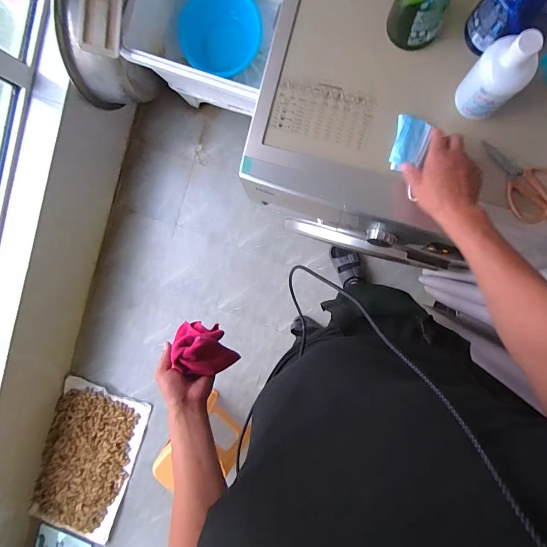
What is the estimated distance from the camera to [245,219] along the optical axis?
143.8 cm

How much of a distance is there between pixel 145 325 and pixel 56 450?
30.21 inches

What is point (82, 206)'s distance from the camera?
141.2 cm

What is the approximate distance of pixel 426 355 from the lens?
39.3 cm

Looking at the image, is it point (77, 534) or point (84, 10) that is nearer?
point (84, 10)

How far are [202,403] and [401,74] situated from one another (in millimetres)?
679

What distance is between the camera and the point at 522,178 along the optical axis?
548 millimetres

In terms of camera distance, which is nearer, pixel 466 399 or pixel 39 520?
pixel 466 399

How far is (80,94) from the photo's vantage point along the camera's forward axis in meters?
1.202

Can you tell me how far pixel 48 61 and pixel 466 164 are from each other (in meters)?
1.408

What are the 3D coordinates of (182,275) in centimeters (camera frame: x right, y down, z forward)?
(-41.3, 1.0, 152.6)

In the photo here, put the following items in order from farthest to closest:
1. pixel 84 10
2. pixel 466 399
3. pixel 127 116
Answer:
pixel 127 116
pixel 84 10
pixel 466 399

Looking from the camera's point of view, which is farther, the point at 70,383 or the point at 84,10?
the point at 70,383

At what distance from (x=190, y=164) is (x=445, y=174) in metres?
1.245

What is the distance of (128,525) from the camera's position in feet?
5.596

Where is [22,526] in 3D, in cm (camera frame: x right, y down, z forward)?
(-128.3, 130.0, 171.8)

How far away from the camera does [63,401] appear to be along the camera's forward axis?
1.628m

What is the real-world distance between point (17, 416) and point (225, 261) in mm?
1089

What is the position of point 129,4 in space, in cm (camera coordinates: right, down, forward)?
(-44.9, -84.0, 107.4)

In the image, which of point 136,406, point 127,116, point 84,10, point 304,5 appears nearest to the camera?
point 304,5

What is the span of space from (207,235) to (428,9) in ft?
3.863

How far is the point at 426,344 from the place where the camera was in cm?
44.7

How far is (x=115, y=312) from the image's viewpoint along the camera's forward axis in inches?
62.11
